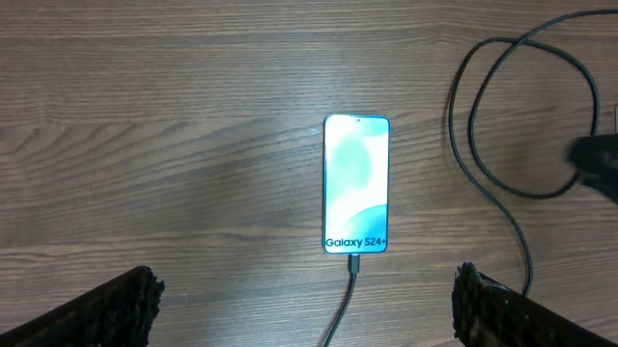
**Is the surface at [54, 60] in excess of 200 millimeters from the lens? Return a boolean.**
True

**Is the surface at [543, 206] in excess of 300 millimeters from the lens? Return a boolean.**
True

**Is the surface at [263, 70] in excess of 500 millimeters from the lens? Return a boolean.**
False

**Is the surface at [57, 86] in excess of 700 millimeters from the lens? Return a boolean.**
False

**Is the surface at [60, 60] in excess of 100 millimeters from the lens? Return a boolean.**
True

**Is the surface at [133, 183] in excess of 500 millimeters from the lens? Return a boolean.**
False

